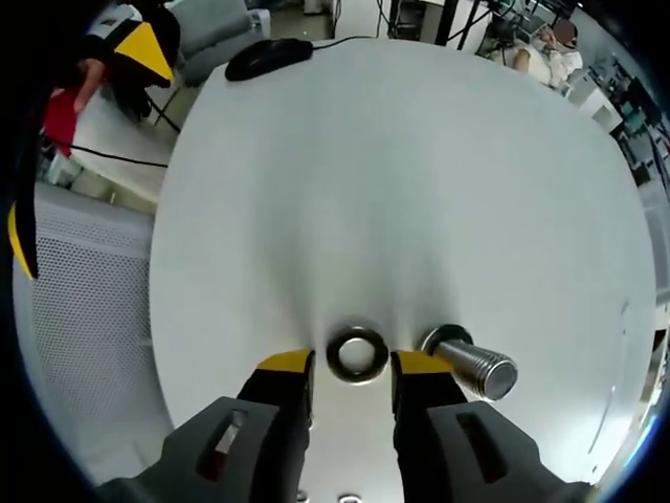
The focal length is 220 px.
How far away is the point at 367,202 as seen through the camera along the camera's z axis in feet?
0.468

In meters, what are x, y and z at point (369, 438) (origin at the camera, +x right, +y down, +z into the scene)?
(0.017, 0.120, 0.110)

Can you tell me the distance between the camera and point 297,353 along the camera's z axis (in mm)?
101

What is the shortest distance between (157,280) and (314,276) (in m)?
0.137

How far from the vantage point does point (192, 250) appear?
0.460 ft

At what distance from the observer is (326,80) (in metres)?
0.174

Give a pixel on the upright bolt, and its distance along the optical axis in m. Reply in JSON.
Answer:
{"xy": [476, 370], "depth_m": 0.063}

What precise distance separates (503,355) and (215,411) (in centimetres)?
10.2

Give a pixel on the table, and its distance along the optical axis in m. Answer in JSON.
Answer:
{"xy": [397, 158], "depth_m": 0.150}

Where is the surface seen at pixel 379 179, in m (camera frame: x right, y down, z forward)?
(0.025, -0.053, 0.146)

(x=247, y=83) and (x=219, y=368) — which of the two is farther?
(x=247, y=83)

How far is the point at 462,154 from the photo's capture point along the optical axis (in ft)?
0.494

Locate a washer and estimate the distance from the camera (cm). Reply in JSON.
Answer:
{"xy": [356, 354], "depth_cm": 12.3}

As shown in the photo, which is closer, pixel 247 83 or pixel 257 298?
pixel 257 298

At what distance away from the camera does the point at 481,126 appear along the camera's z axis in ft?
0.520

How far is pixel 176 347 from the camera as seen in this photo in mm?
125

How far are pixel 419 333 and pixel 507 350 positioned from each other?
0.076 meters

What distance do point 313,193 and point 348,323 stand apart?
0.087 metres

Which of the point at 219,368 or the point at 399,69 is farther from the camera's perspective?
the point at 399,69

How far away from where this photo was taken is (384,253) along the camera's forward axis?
13.5 centimetres
